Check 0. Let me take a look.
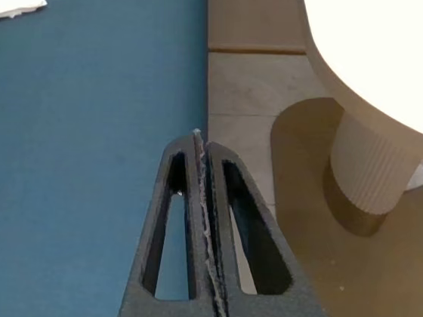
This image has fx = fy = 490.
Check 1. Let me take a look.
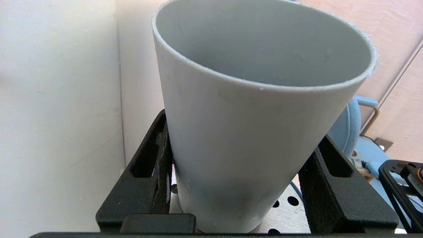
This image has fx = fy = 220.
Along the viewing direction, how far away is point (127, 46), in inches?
4.0 in
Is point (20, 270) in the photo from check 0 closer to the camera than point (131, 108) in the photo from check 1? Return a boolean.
False
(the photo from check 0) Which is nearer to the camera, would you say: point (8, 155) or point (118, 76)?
Point (8, 155)
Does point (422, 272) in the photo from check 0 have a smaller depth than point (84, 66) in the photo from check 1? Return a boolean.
False
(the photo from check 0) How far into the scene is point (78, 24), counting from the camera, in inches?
38.4 in
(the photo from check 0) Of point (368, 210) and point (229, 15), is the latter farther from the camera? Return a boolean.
True
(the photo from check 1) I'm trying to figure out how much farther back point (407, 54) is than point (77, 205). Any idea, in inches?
31.0 in
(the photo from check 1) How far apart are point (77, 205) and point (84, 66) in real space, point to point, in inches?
3.4 in
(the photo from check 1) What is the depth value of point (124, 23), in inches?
3.7 in
